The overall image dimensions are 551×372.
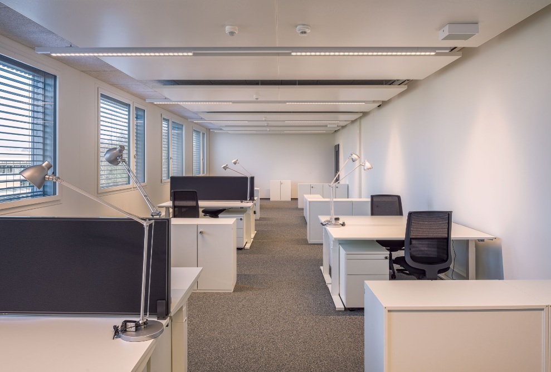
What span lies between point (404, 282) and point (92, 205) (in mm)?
4792

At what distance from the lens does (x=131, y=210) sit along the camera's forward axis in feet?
22.5

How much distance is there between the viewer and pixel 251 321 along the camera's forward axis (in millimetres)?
3090

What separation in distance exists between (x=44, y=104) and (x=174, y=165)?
541 centimetres

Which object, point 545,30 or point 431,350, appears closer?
point 431,350

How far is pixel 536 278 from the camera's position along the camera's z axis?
2918 mm

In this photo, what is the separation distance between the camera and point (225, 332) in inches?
113

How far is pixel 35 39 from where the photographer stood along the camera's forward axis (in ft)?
12.4

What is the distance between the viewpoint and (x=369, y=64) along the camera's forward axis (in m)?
4.08

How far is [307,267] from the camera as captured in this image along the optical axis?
187 inches

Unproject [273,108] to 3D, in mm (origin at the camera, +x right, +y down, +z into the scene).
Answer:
(-45, -1567, 7223)

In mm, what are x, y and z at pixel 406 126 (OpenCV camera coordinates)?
(2168, -982, 5887)

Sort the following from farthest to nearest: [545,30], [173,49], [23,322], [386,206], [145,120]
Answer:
[145,120] > [386,206] > [173,49] > [545,30] > [23,322]

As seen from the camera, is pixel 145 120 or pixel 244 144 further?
pixel 244 144

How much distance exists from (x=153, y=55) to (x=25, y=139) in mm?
1883

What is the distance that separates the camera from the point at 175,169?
993cm

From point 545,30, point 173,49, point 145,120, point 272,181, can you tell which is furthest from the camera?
point 272,181

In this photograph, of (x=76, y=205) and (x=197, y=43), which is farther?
(x=76, y=205)

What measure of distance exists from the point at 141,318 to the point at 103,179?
502 cm

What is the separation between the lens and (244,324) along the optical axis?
3.01m

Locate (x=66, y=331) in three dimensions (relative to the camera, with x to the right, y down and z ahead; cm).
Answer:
(-84, 58, 142)

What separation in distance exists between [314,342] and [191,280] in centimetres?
121

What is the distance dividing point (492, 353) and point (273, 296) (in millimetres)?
2254
